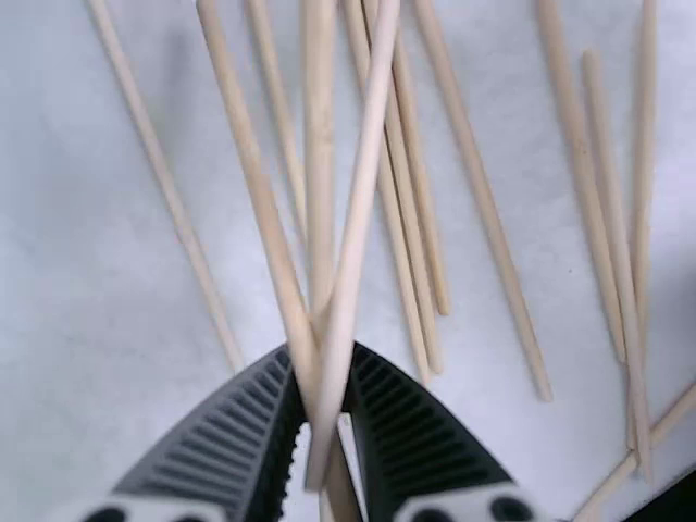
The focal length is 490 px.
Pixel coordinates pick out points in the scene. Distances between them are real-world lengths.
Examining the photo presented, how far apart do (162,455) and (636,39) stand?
0.20 metres

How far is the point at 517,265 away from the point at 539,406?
72mm

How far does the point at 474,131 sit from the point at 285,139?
73mm

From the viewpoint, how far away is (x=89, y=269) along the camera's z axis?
0.22 meters

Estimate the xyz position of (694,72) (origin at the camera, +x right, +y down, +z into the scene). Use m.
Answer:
(0.124, -0.068, 0.176)

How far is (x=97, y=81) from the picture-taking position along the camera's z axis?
190 millimetres

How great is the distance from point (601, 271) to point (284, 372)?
0.15 metres

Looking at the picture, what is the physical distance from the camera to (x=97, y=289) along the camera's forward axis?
224 mm

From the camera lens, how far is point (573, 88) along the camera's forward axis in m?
0.18

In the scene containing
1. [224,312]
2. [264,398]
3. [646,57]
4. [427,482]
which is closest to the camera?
[427,482]

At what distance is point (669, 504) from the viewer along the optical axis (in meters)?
0.24

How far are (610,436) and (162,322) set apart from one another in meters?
0.22

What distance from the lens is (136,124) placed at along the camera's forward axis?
0.642 ft

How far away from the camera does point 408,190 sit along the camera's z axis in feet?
0.65

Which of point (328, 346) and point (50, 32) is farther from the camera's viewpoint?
point (50, 32)

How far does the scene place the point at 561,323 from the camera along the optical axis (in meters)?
0.21

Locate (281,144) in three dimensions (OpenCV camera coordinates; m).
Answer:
(-0.027, -0.046, 0.193)

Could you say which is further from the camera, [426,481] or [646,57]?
[646,57]

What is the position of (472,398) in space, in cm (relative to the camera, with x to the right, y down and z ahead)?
(5.8, 6.4, 23.1)

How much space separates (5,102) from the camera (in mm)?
196

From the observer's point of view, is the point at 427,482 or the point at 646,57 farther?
the point at 646,57

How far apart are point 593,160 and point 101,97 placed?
192 mm

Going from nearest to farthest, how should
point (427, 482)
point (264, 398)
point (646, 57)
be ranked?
point (427, 482)
point (264, 398)
point (646, 57)
